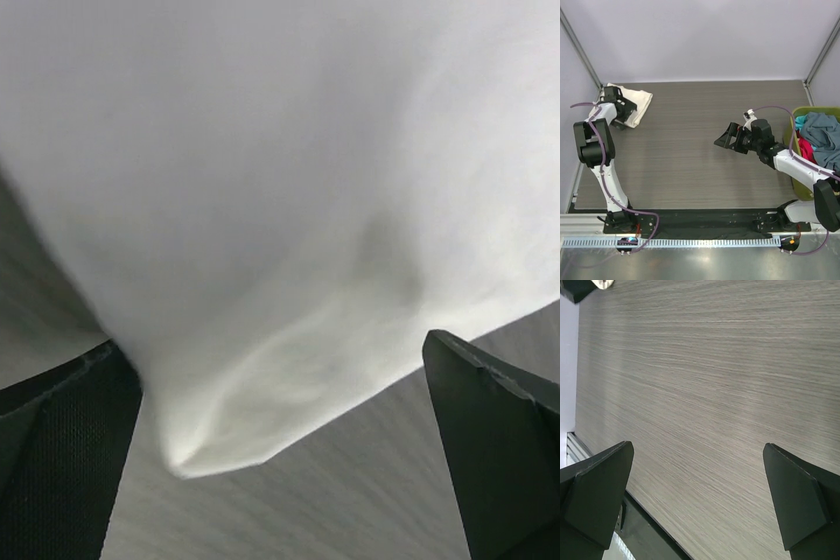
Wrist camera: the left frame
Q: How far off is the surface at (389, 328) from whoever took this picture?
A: around 18.8 cm
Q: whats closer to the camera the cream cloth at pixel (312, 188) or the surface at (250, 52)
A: the surface at (250, 52)
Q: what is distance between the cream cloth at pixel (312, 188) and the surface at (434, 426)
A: around 15.0 cm
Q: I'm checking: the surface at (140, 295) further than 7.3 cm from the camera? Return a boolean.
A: true
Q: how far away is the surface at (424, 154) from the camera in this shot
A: around 16.5 cm
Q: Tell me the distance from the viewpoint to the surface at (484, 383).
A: around 10.2 cm
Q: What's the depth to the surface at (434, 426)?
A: around 23.4 cm
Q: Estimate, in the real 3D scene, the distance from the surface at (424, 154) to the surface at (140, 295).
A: around 11.1 cm
